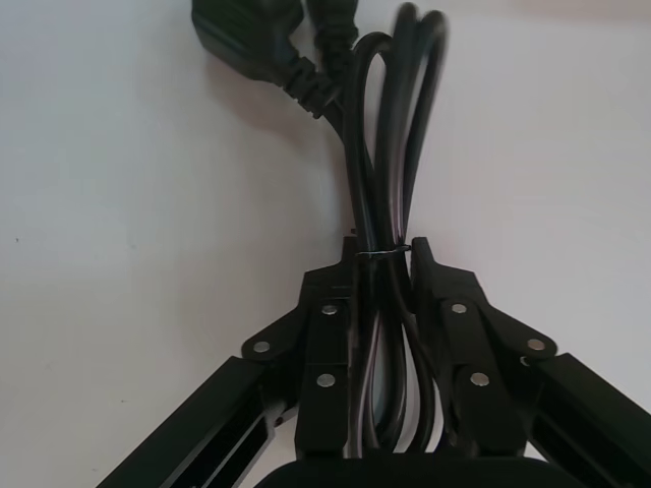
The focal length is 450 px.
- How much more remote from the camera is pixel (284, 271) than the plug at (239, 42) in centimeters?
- approximately 2.9 centimetres
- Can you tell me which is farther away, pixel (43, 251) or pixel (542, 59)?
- pixel (542, 59)
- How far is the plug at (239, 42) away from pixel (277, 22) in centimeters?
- approximately 1.3 centimetres
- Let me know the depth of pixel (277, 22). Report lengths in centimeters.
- approximately 13.3 centimetres
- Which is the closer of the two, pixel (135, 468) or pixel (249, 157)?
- pixel (135, 468)
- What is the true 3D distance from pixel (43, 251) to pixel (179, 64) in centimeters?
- approximately 7.4 centimetres
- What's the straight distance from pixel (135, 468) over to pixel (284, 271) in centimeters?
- approximately 9.6 centimetres
